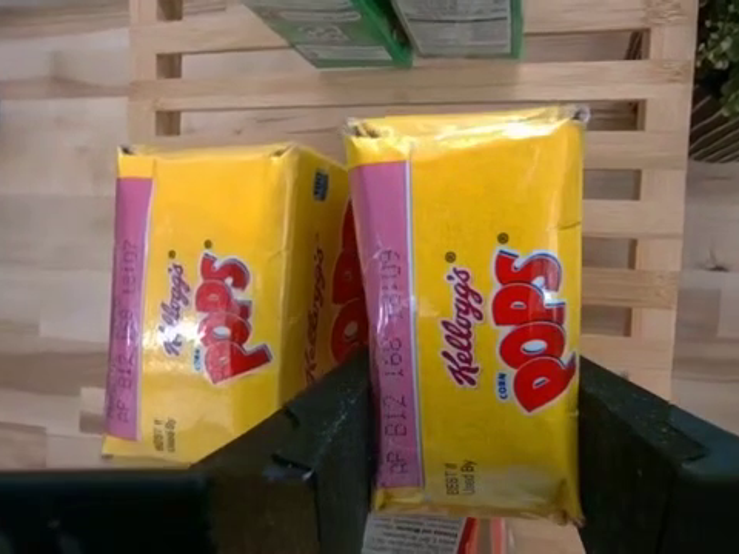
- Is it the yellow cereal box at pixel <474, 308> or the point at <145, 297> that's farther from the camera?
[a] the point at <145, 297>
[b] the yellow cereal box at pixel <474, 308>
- a
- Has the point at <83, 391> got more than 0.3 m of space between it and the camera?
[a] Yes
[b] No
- a
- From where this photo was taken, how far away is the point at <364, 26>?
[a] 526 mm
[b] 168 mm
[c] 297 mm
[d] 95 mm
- b
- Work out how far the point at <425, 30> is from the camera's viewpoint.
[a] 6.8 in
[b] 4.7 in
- a
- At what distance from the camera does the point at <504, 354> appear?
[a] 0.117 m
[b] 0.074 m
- b
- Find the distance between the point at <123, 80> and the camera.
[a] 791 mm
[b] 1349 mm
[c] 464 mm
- c
